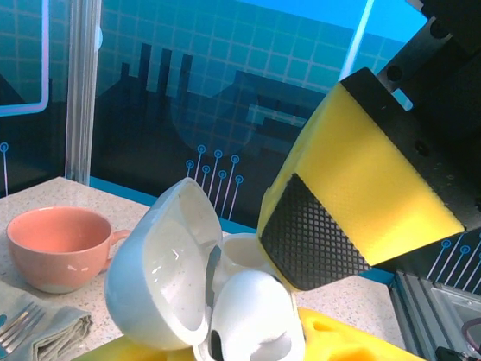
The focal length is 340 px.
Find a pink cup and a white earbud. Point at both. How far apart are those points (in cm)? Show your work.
Pink cup: pixel (59, 243), depth ~ 45.7 cm
White earbud: pixel (253, 308), depth ~ 6.5 cm
Gap across the image ~ 25.5 cm
Depth gap = 45.7 - 6.5 = 39.2 cm
Total distance = sqrt(gap across the image**2 + depth gap**2) = sqrt(25.5**2 + 39.2**2) = 46.8 cm
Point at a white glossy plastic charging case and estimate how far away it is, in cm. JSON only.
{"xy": [155, 291], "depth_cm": 5.2}
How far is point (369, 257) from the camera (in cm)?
8.2
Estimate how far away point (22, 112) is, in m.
0.586
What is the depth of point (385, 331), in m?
0.503
